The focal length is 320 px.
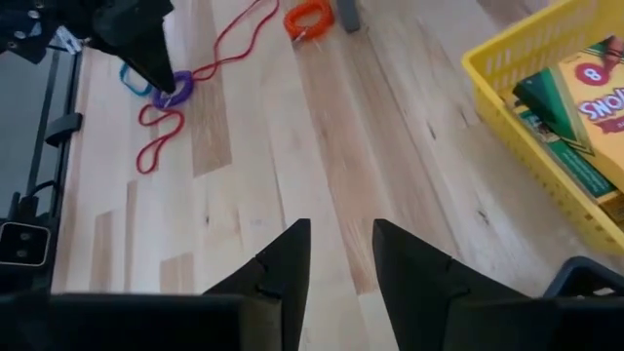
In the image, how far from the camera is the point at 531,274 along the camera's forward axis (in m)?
0.201

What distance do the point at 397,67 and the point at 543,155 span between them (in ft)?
0.506

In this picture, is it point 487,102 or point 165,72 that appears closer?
point 487,102

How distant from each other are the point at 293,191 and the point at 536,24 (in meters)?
0.209

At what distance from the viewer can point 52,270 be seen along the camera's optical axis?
342 mm

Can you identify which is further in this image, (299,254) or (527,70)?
(527,70)

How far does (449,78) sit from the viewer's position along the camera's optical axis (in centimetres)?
26.7

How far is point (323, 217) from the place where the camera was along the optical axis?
0.261 m

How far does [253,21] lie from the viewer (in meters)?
0.375

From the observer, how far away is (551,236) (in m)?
0.204

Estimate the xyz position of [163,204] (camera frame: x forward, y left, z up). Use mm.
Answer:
(324, 153, -28)

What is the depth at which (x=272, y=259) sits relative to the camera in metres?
0.072

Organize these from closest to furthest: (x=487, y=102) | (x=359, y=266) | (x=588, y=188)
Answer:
(x=588, y=188)
(x=487, y=102)
(x=359, y=266)

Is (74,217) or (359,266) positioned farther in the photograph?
(74,217)

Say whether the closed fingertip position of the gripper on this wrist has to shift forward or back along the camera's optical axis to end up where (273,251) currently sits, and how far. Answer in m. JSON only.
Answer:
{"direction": "back", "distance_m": 0.031}

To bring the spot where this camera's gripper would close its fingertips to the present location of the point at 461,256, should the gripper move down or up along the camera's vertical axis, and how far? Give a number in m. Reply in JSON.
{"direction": "down", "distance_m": 0.037}

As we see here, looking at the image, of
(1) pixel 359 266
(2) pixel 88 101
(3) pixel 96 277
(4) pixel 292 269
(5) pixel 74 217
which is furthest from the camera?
(2) pixel 88 101

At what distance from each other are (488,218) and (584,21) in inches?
5.65

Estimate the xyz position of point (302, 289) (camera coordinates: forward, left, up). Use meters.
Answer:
(0.084, 0.002, -0.030)

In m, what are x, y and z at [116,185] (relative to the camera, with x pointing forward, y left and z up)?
(0.357, 0.222, -0.010)

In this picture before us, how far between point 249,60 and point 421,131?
8.23 inches

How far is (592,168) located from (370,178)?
0.138 meters

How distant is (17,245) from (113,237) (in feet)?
0.303

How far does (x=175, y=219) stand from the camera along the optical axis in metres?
0.311

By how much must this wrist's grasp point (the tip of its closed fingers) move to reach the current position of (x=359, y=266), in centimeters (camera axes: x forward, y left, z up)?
(12.9, -2.5, -4.9)

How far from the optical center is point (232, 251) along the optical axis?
0.914ft

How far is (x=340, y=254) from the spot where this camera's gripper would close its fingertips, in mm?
144
